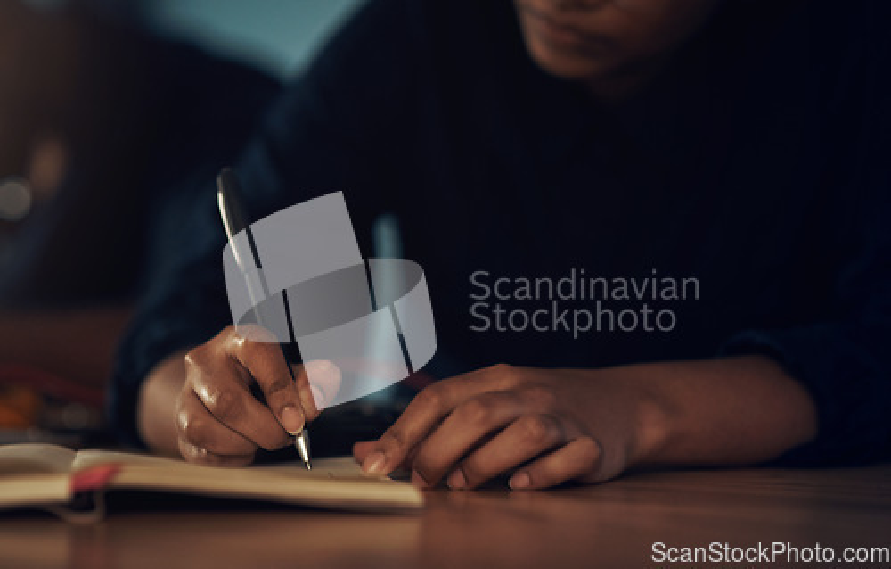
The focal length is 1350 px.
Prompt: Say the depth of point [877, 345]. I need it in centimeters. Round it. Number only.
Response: 64

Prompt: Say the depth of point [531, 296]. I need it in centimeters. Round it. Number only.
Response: 84

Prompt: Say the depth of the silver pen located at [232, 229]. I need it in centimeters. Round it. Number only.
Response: 59

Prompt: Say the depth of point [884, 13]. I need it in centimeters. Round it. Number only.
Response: 77

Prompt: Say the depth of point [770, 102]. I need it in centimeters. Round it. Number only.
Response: 80

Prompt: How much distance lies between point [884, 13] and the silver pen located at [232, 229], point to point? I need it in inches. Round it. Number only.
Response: 16

